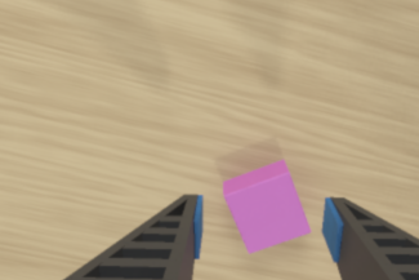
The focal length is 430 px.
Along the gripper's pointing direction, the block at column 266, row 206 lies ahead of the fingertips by 31 mm.
